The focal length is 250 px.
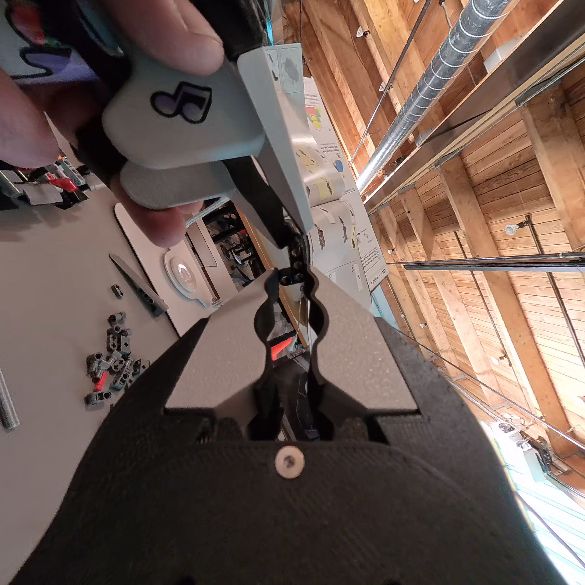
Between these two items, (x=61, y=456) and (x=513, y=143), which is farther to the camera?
(x=513, y=143)

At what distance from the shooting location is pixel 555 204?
211.6cm

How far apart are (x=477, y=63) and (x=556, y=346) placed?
3.42 meters

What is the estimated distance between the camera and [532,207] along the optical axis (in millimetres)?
2631

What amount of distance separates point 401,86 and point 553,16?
8.200 feet

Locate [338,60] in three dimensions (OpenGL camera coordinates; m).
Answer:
(0.809, 4.044, -4.273)

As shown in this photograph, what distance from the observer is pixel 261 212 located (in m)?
0.13

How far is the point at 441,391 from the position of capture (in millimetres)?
68

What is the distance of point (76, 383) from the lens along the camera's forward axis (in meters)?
0.18

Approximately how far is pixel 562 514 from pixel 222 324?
706.1 centimetres

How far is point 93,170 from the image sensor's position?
0.382 feet

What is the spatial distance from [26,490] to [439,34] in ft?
14.36

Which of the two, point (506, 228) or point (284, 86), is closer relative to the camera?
point (284, 86)

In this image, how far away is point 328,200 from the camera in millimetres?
437

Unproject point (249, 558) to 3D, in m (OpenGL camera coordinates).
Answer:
(-0.007, -0.041, -0.038)

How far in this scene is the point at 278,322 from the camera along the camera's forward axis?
4981mm

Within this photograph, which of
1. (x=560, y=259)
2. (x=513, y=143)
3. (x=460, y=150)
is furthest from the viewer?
(x=460, y=150)

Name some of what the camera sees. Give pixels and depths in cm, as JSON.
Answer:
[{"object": "black beam", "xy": [292, 275], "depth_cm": 13.6}]
